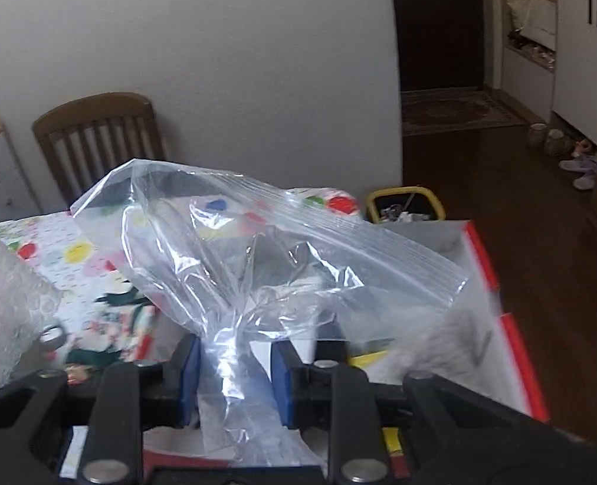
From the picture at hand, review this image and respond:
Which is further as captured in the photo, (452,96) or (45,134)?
(452,96)

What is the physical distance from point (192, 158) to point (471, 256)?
113.9 centimetres

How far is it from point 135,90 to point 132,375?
51.01 inches

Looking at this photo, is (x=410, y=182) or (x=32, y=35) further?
(x=410, y=182)

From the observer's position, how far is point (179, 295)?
0.481ft

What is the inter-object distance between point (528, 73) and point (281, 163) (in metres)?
1.925

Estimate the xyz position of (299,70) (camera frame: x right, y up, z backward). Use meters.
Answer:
(0.014, 0.501, -1.219)

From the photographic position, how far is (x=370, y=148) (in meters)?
1.394

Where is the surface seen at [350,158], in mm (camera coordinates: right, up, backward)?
(172, 271, -1405)

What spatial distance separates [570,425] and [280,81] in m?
1.306

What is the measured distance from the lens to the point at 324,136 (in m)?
1.355

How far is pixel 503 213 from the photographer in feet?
5.806

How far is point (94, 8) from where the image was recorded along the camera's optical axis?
3.386 ft

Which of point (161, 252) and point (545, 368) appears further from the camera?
point (545, 368)

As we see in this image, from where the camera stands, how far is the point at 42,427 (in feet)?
0.208

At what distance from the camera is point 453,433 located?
0.220ft

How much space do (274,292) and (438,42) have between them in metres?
3.018

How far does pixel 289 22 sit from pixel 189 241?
1.155 metres

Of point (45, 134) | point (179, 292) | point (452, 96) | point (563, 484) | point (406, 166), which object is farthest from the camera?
point (452, 96)

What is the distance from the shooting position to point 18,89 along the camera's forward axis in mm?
1134

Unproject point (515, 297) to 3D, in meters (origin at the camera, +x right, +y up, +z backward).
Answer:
(0.767, -0.188, -1.399)

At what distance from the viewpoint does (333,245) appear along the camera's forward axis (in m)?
0.161

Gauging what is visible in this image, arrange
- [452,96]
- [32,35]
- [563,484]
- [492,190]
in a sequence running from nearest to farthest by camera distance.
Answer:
1. [563,484]
2. [32,35]
3. [492,190]
4. [452,96]
